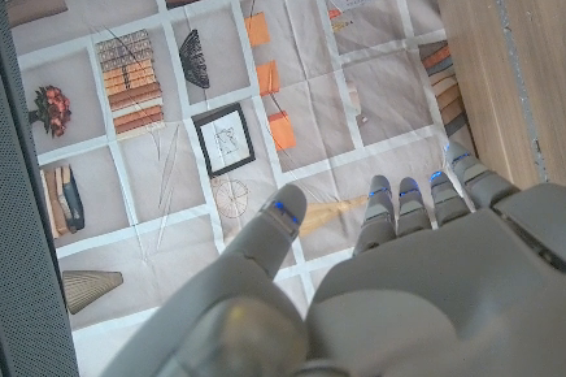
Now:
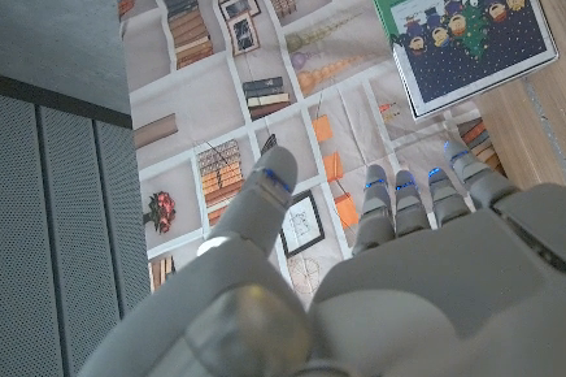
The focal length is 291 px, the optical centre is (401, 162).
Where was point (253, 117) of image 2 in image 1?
[169, 4]
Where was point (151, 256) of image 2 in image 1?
[43, 162]
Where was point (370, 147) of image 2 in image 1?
[314, 59]
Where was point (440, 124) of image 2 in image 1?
[399, 42]
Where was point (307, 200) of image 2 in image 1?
[234, 115]
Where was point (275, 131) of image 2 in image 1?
[198, 27]
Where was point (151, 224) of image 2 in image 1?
[39, 124]
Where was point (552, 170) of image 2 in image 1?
[509, 101]
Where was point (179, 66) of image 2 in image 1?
out of view
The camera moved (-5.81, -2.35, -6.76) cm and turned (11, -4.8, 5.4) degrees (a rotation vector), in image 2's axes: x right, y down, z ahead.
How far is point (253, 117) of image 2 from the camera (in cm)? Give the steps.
In image 1: (169, 4)
Lens distortion: small, but non-square pixels can throw off triangulation
Estimated depth ≈ 70.1 cm
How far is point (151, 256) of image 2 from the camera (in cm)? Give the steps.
In image 1: (43, 162)
Lens distortion: small, but non-square pixels can throw off triangulation
Estimated depth ≈ 66.0 cm
